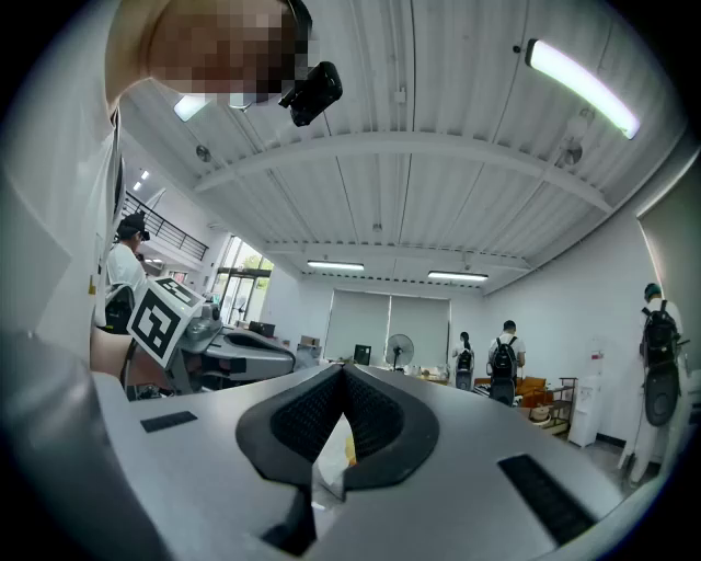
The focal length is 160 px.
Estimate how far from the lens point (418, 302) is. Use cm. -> 443.9cm
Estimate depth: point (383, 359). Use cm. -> 415.2cm
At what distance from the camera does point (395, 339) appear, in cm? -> 368.3cm
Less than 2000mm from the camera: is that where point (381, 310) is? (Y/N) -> N
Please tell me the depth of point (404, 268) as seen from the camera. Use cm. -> 373.2cm
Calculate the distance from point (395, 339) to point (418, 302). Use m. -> 1.364m
